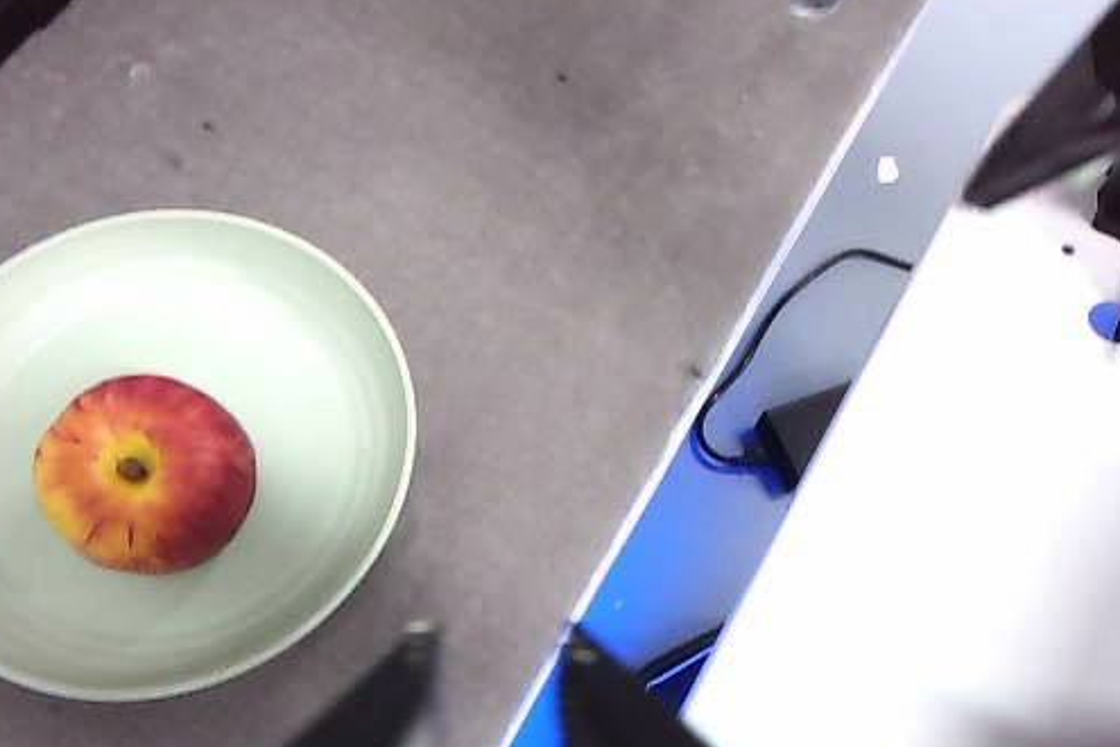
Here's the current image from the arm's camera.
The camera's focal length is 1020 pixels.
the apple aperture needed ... 71 mm
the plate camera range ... 426 mm
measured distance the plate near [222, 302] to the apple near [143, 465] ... 104 mm
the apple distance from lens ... 346 mm
